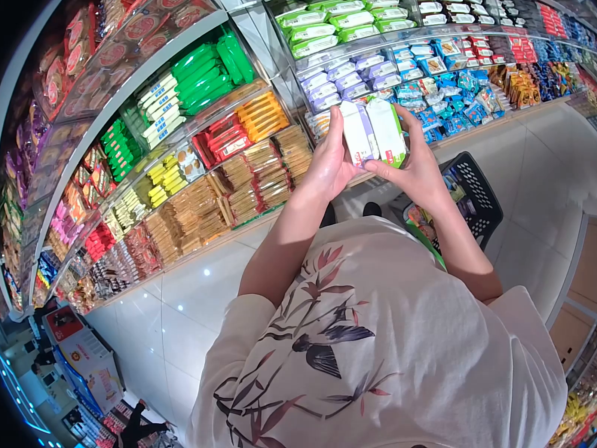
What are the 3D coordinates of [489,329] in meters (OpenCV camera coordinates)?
(0.170, 0.096, 0.137)

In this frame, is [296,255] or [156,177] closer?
[296,255]

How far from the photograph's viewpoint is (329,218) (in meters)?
1.381

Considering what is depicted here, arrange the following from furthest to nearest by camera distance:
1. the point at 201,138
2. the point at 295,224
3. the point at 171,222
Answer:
the point at 171,222 → the point at 201,138 → the point at 295,224

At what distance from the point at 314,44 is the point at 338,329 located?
480mm

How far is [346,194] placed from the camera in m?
1.296

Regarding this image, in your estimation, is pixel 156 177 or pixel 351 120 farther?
pixel 156 177

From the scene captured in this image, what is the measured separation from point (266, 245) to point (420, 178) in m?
0.238

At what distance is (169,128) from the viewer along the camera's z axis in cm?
40.1

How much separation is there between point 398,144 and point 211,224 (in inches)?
31.36

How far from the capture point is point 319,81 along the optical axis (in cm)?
59.6

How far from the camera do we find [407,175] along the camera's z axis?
26.7 cm

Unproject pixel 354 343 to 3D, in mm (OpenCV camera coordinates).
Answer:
(45, 100, 169)

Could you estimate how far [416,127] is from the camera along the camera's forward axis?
0.251m

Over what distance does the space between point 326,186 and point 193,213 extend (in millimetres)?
761

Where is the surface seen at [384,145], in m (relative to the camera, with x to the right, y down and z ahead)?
(0.111, -0.104, 0.275)

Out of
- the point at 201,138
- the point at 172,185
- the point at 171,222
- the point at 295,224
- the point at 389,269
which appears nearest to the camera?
the point at 389,269

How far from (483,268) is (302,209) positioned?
29.3 cm

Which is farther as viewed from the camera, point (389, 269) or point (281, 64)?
point (281, 64)

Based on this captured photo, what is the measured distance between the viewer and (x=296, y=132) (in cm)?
83.9

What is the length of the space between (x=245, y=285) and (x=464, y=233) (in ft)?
1.131

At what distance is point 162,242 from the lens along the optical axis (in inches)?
37.33

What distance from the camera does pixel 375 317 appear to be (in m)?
0.187
